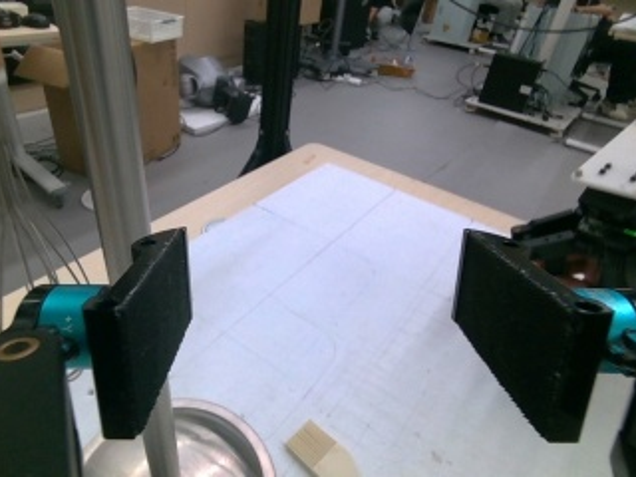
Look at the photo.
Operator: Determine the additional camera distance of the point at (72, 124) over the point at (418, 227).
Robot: 3.3 ft
